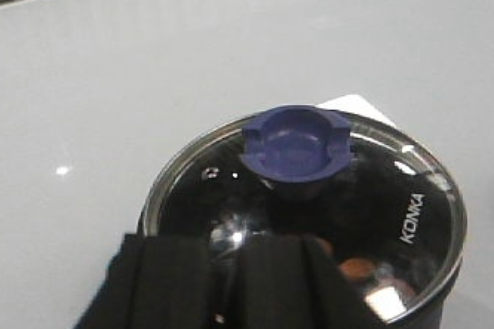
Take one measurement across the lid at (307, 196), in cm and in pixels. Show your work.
True size ≈ 16.8 cm
Edges: (179, 153), (460, 247)
Apparent size = √((460 − 179)² + (247 − 153)²) = 296 px
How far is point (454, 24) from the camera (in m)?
0.755
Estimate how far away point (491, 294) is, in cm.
45.3
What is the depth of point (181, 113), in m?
0.649
